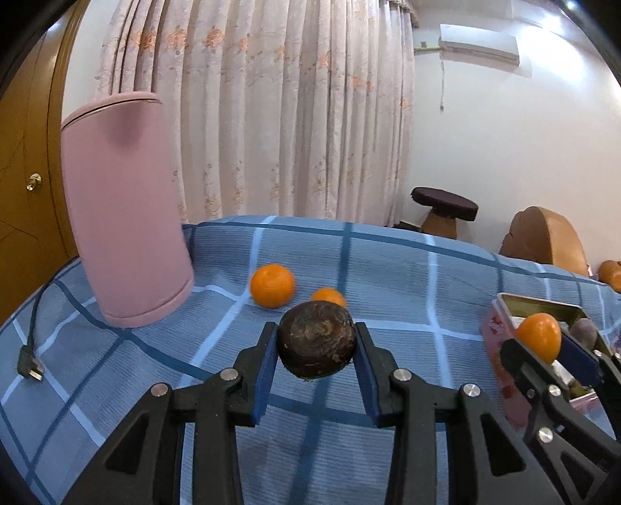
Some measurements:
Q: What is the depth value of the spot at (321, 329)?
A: The depth is 0.107 m.
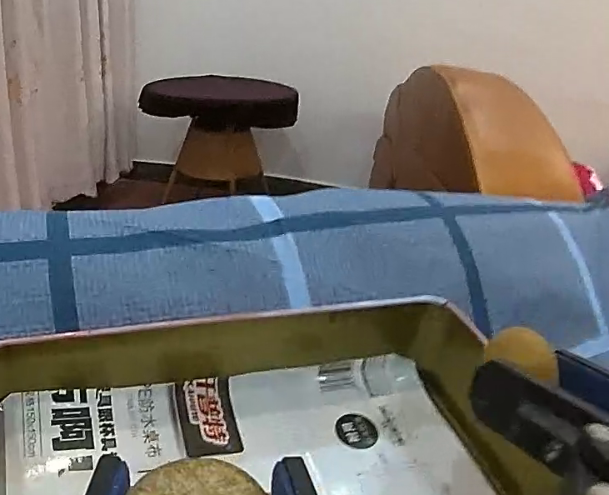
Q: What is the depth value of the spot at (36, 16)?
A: The depth is 1.544 m.
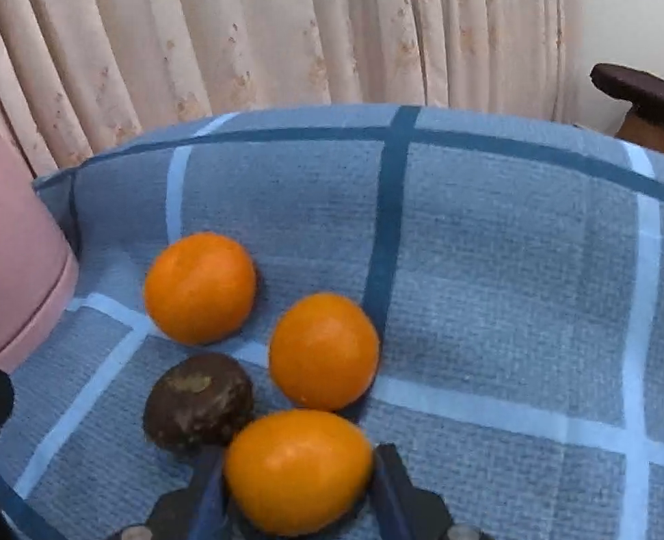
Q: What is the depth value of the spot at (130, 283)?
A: The depth is 0.209 m.
